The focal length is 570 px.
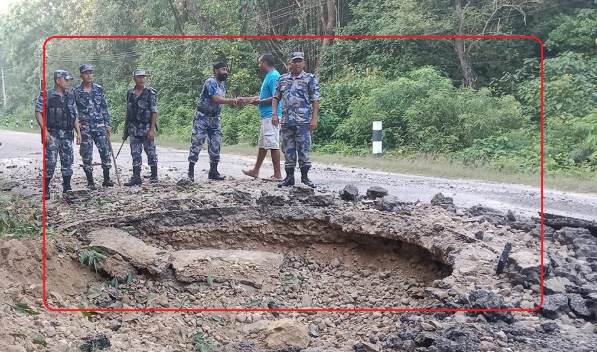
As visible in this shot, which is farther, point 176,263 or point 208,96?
point 208,96

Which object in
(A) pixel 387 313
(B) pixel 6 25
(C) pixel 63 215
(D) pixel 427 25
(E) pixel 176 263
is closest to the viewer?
(A) pixel 387 313

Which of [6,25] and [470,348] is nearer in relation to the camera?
[470,348]

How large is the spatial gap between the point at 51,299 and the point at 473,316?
298cm

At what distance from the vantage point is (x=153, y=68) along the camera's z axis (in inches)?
244

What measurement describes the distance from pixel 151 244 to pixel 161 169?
219 cm

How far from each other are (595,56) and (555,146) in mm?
3919

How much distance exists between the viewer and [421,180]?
25.2ft

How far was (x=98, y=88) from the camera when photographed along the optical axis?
19.8 feet

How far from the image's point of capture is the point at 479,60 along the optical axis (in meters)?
6.33

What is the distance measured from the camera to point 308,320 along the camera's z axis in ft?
14.8

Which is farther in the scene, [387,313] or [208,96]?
[208,96]

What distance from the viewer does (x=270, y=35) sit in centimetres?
592

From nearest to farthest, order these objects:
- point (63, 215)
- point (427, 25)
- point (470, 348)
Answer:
point (470, 348) → point (63, 215) → point (427, 25)

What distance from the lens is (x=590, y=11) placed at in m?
13.1

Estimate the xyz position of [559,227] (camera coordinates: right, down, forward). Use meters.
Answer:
(2.61, 0.52, 5.68)

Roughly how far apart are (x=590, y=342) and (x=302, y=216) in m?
3.19

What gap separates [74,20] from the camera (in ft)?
45.7

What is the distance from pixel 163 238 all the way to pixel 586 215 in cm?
458

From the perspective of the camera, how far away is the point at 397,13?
7.25 meters

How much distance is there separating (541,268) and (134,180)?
4.92 metres

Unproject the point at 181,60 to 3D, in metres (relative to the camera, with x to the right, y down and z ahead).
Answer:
(-1.28, -1.27, 6.21)

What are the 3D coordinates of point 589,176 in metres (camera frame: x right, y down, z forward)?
(4.63, 0.01, 9.01)
